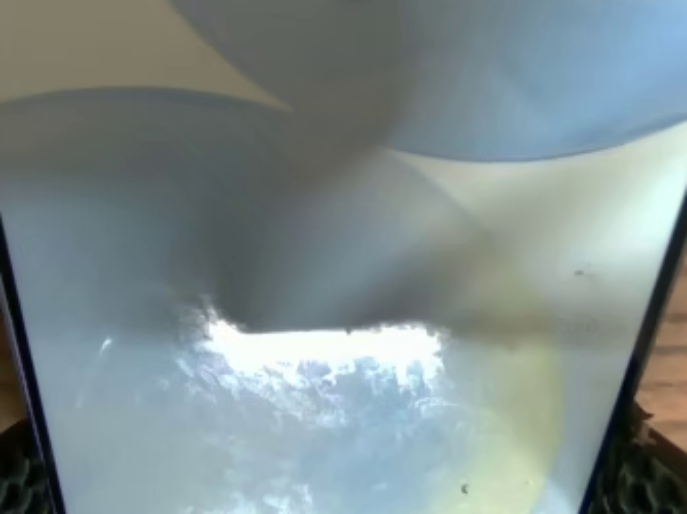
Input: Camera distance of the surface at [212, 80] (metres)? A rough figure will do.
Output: 0.06 m
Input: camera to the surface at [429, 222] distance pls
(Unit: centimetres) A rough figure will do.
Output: 7 cm
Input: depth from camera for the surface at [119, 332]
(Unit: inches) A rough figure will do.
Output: 3 in
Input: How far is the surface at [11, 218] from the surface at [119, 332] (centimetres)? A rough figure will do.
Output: 2 cm
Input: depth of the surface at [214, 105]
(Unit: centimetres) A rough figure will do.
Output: 7 cm
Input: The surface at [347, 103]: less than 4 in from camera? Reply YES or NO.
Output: YES
